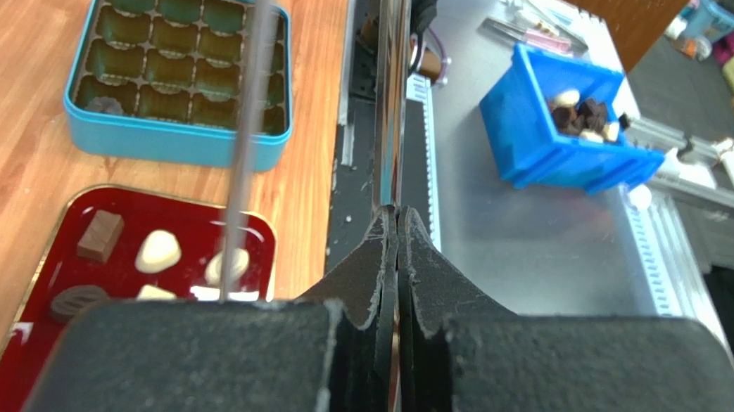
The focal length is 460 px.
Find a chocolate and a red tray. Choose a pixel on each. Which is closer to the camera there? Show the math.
Chocolate: pixel (98, 242), depth ≈ 35.0 cm
Red tray: pixel (150, 210), depth ≈ 38.9 cm
Comparison: 35.0 < 38.9
Closer: chocolate
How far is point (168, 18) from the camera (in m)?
0.46
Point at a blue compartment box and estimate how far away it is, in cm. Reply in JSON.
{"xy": [160, 59], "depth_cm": 42.5}
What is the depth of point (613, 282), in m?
0.60
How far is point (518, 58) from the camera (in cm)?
57.1
